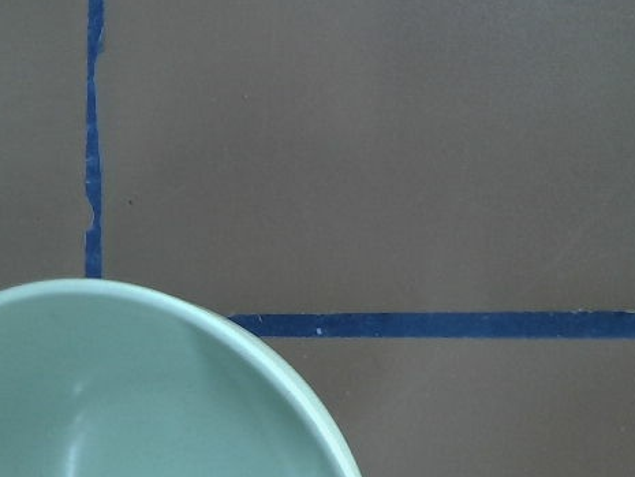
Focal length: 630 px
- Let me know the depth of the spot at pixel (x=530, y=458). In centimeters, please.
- approx. 23.6 cm
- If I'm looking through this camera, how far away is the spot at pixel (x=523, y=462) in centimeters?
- approx. 23.7 cm
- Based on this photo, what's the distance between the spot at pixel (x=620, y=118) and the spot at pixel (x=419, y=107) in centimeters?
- approx. 7.4 cm
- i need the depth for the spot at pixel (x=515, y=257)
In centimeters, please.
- approx. 24.0 cm
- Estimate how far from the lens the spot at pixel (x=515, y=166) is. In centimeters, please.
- approx. 24.1 cm
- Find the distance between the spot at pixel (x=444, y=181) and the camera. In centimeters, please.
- approx. 25.0 cm
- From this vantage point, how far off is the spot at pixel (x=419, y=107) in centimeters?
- approx. 25.4 cm
